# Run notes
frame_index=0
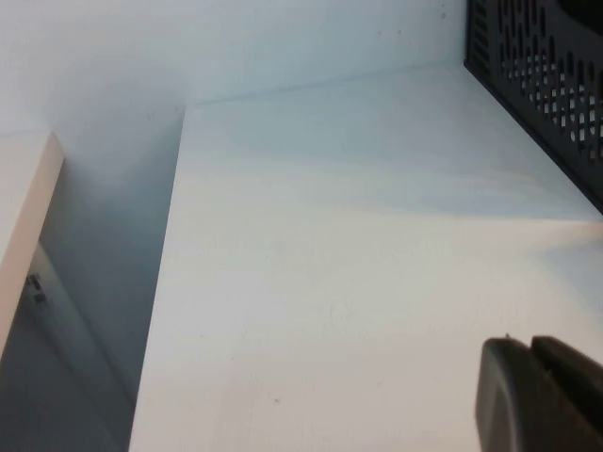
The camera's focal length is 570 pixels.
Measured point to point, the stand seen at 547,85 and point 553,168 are 6.5 centimetres apart.
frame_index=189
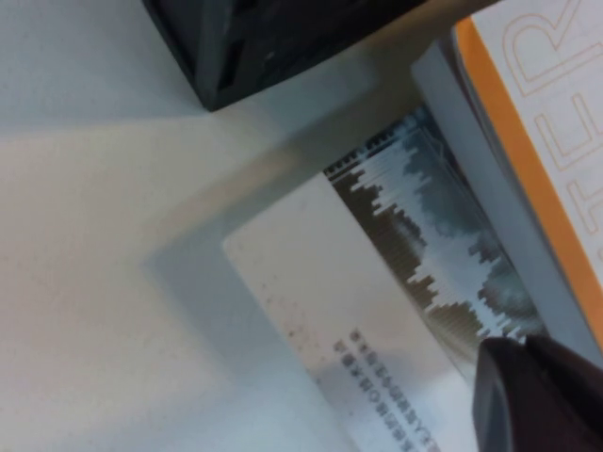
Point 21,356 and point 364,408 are 8.0 centimetres apart.
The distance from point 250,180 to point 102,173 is 3.6 centimetres.
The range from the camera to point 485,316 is 14.1 centimetres.
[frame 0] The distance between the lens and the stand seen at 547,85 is 44.0 centimetres.
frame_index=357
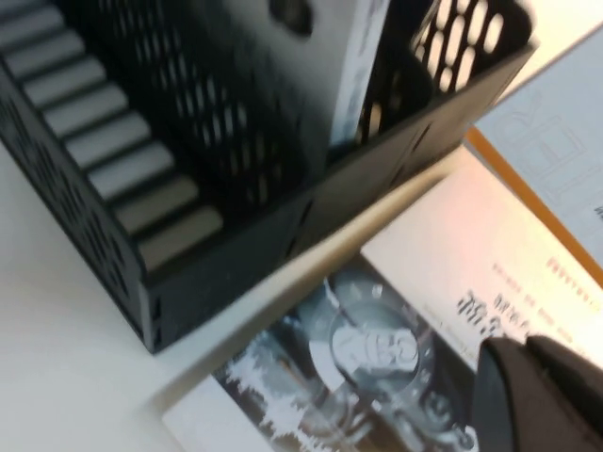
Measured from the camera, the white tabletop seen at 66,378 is 27.3 centimetres away.
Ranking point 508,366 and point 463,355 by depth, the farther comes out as point 463,355.
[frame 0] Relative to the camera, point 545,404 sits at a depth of 8.5 centimetres.
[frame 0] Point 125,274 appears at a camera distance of 76.4 centimetres.
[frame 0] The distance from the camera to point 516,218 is 40.2 centimetres.
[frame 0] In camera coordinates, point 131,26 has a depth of 55.8 centimetres.
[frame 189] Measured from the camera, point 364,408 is 13.6 centimetres away.
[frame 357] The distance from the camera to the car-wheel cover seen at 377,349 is 29.2 centimetres.
